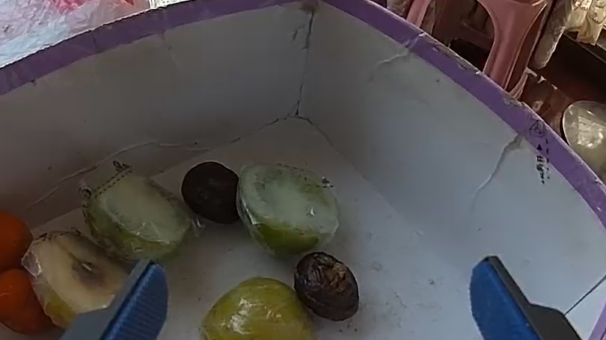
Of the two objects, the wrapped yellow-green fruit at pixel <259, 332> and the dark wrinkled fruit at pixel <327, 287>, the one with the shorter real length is the dark wrinkled fruit.
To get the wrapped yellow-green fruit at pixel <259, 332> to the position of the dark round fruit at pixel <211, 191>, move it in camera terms 0.03m left, 0.06m up and 0.06m forward.
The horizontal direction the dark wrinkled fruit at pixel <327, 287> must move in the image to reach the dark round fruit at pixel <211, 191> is left.
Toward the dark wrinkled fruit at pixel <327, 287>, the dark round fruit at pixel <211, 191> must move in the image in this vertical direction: down.
